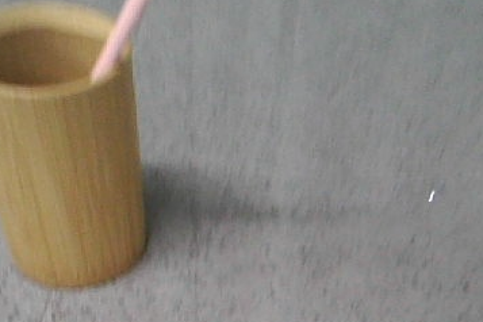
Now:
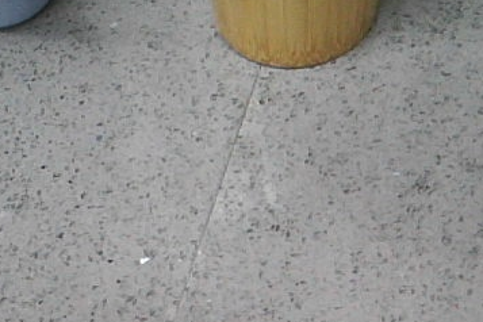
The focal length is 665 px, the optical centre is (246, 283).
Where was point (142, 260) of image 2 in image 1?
out of view
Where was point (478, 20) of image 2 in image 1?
[224, 244]
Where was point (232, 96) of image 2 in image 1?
[26, 317]
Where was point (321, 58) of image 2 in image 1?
[102, 281]
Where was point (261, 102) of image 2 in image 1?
[53, 319]
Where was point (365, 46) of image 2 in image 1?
[139, 268]
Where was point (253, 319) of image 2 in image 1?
out of view
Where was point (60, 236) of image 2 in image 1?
out of view
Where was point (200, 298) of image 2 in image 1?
out of view
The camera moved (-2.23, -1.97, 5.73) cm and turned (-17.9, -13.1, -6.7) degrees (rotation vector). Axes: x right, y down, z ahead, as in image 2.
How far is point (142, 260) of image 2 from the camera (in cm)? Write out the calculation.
In image 1: out of view, so can't triangulate
Depth ≈ 27.8 cm
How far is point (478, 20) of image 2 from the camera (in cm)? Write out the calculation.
In image 1: (224, 244)
Lens distortion: small
Without the rotation = (224, 244) rotated by (17.9, 13.1, 6.7) degrees = (401, 28)
Shift in x = 401 − 478 = -77 px
Pixels from centre = 401 − 246 = 155 px
Depth = (focal length × move right − pixels from centre × move ahead) ÷ shift = (665 × (-2.23) − 155 × 5.73) ÷ (-77) = (-1482.95 − 888.15) ÷ (-77) = -2371.1 ÷ (-77) = 30.8 cm
